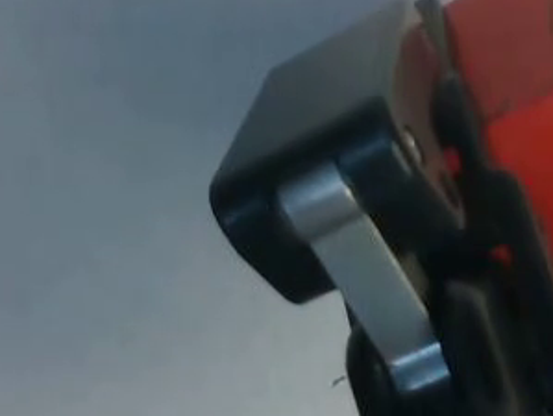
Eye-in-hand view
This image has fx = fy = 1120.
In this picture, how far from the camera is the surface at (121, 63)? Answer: 33.1cm
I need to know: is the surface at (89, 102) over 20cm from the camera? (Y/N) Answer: Y
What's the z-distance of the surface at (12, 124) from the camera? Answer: 34.9cm
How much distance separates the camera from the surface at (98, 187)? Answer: 36.5cm
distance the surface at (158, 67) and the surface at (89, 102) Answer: 2.5cm
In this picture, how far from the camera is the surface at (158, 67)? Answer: 33.2cm
